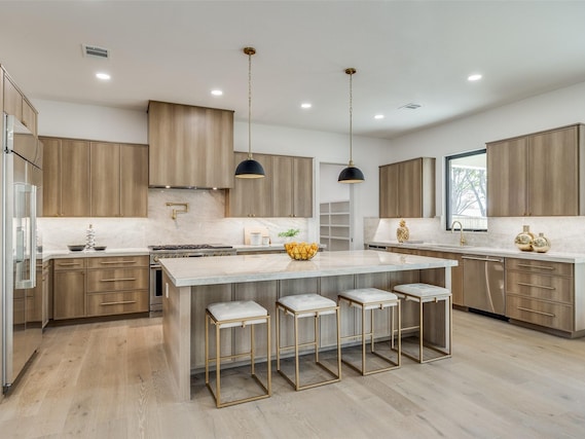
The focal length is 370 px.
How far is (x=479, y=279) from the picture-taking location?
4.99m

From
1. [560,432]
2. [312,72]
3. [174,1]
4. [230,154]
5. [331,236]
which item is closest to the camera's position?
[560,432]

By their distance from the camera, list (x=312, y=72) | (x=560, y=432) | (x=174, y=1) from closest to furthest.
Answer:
(x=560, y=432), (x=174, y=1), (x=312, y=72)

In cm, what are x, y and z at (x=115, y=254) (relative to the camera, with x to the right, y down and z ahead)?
(-229, 45, 473)

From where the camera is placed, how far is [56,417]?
94.2 inches

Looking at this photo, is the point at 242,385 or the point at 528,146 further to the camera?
the point at 528,146

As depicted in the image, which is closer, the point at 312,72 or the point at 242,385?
the point at 242,385

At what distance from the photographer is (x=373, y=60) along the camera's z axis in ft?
12.3

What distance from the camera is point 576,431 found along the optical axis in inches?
89.5

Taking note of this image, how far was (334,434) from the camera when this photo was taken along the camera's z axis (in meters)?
2.22

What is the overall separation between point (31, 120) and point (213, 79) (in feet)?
6.14

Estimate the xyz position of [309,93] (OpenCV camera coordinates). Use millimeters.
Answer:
(222, -1612, 4698)

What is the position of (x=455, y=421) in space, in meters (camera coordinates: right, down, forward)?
(1.05, 1.29, 2.37)

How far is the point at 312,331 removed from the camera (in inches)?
137

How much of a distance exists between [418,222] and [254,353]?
4579 mm

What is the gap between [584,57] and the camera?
368 cm

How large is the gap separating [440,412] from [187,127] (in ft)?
14.7

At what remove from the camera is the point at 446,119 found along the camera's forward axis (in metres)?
5.94

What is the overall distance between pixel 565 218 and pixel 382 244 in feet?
8.81

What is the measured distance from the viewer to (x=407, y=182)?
6.54m

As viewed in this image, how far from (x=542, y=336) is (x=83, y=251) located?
5638 mm

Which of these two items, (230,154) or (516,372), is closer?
(516,372)

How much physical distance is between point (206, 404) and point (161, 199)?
12.0ft
